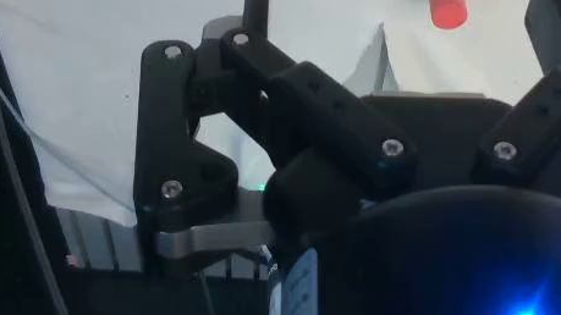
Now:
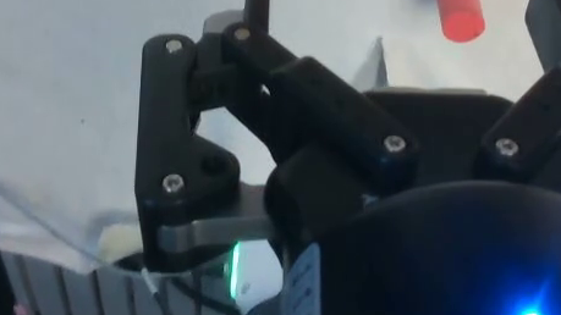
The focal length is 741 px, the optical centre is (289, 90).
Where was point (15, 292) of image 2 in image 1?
[68, 243]
